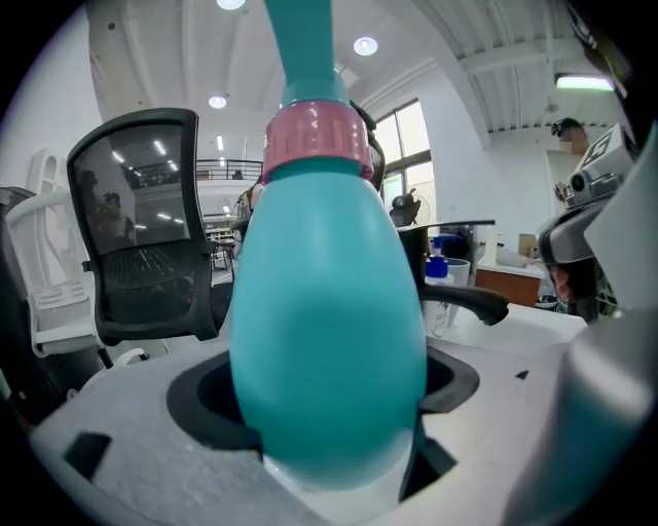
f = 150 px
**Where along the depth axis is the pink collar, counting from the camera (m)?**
0.07 metres.

